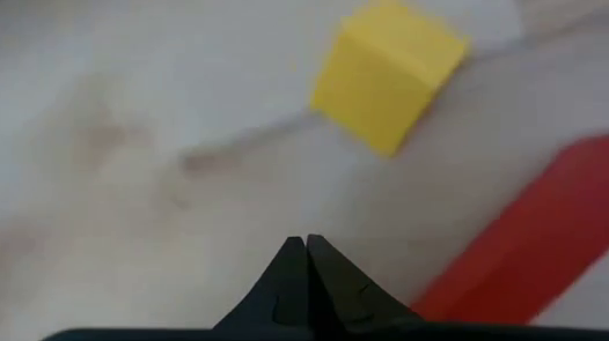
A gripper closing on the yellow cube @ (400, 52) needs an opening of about 31 mm.
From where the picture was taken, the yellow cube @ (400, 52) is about 103 mm away.
